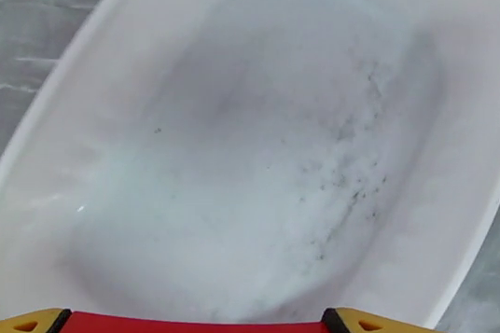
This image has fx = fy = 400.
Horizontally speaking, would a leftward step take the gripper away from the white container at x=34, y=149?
Nope.
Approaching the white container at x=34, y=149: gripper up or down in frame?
Up.
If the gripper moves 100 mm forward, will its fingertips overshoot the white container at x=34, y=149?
Yep.
